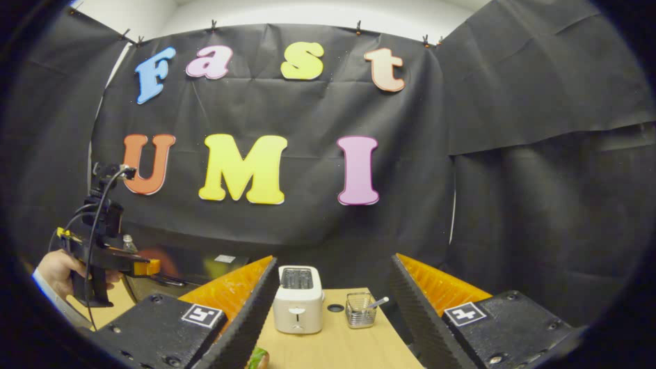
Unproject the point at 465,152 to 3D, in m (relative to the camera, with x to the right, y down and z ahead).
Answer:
(0.585, -0.143, 0.809)

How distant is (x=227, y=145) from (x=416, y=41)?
1191 mm

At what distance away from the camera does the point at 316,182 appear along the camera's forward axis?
880 mm

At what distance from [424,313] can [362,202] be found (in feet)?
2.64

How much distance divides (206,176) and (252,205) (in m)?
0.25

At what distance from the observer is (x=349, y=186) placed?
2.881ft

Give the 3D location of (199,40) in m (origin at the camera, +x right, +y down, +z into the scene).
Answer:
(-0.699, -0.872, 0.808)

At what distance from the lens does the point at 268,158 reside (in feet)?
2.88

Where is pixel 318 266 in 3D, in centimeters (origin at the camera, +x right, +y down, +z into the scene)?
(-3.9, 38.4, 86.7)

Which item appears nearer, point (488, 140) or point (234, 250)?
point (488, 140)

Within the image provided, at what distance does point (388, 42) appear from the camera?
941 millimetres

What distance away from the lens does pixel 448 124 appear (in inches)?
36.17

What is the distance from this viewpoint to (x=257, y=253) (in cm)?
83.6

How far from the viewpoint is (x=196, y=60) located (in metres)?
0.81

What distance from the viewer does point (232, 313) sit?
74 mm

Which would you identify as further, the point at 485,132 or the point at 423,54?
the point at 423,54

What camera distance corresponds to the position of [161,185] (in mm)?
797

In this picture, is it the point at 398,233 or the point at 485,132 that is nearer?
the point at 485,132

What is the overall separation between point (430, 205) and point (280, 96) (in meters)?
0.85

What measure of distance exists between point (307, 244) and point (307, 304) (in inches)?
15.76

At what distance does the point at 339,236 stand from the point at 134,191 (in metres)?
0.99
